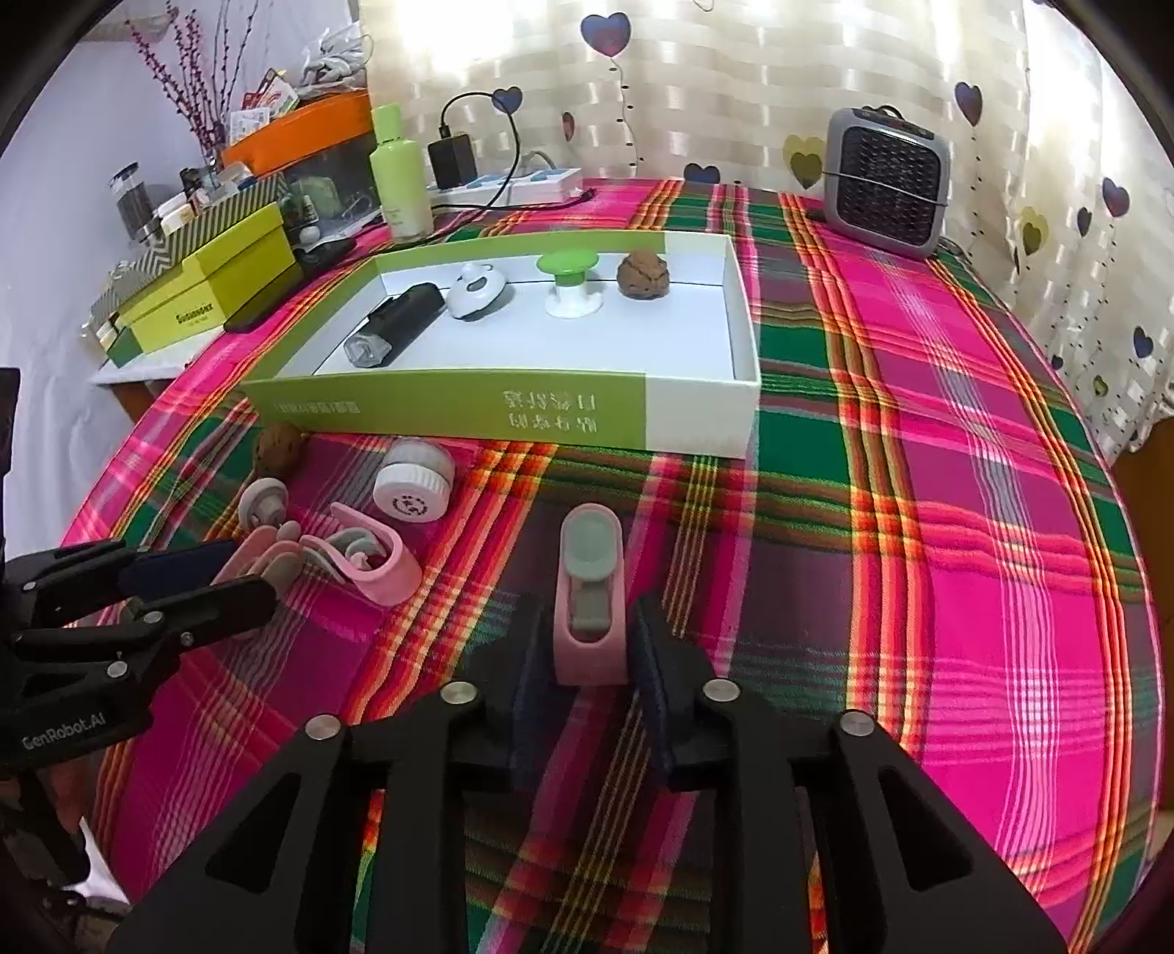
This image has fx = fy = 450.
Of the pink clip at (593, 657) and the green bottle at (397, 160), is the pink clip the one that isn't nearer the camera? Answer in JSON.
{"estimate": "no"}

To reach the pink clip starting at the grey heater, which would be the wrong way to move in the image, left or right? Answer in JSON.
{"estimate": "right"}

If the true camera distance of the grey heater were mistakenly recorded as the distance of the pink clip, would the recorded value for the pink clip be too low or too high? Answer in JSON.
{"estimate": "too high"}

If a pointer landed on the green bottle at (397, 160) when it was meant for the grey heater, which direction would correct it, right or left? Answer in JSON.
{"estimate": "right"}

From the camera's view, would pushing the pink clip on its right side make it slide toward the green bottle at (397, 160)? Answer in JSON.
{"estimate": "yes"}

